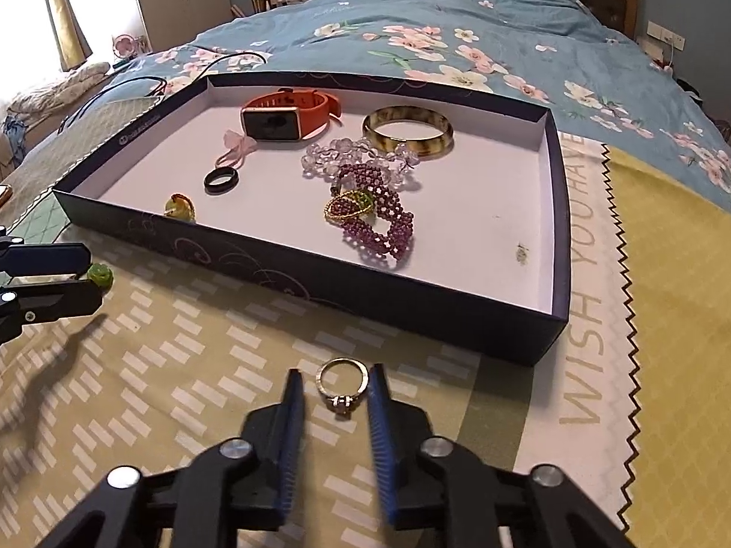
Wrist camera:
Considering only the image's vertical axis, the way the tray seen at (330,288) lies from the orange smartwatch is down.
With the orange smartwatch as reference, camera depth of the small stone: closer.
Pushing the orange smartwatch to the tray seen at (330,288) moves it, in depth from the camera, closer
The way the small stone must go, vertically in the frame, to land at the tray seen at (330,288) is up.
